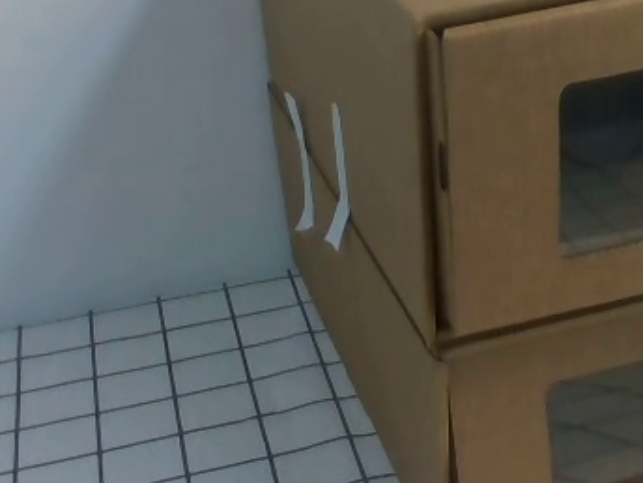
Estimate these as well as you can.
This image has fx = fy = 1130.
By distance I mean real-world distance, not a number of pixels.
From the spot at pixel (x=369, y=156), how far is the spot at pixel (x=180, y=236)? Approx. 12.3 inches
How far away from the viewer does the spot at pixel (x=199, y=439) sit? Approx. 26.2 inches
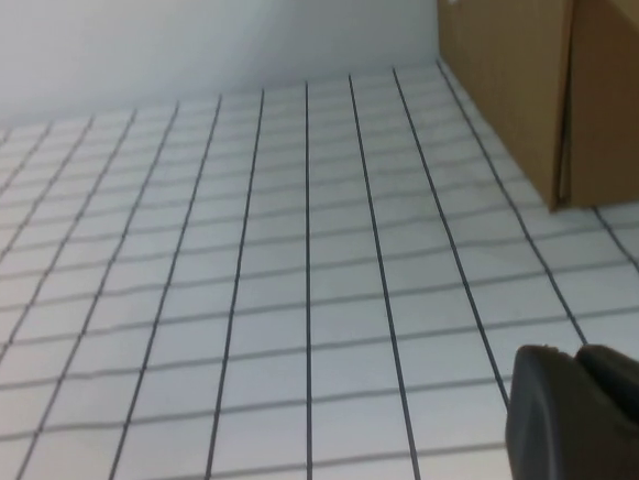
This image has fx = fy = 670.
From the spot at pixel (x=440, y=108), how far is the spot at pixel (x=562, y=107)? Approx. 8.8 inches
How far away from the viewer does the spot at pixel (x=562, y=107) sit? Approx. 15.7 inches
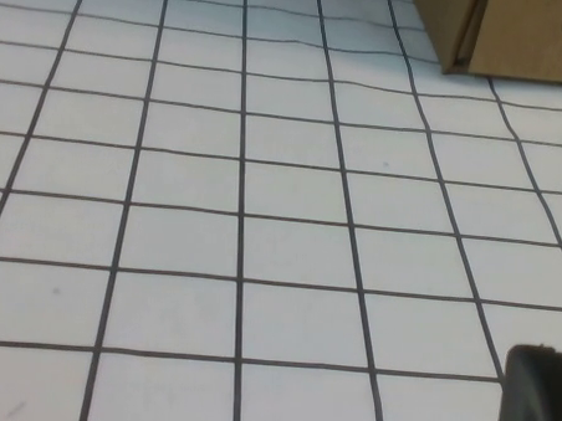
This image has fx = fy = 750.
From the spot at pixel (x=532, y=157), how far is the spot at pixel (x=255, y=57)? Approx. 6.1 inches
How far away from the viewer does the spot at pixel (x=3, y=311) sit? Approx. 10.2 inches
